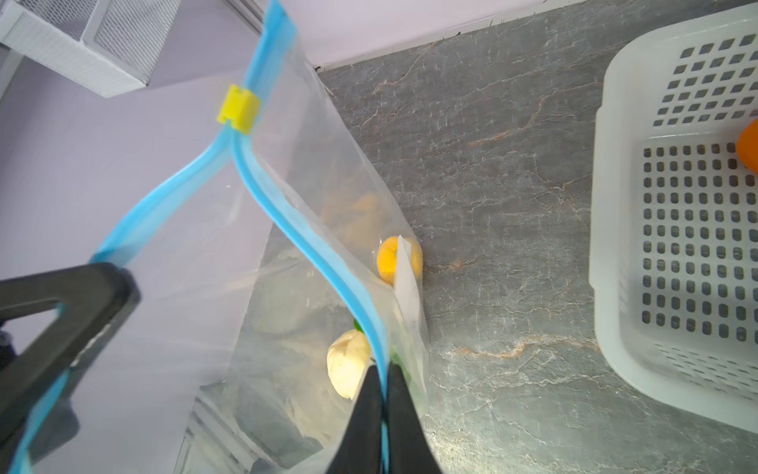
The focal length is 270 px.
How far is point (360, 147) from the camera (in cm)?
50.5
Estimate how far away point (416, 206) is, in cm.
41.2
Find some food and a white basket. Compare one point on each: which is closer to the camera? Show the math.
Food: at (348, 359), depth: about 29.4 cm
White basket: at (675, 208), depth: about 26.1 cm
Depths: 26.1 < 29.4
Answer: white basket
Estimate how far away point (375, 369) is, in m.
0.086
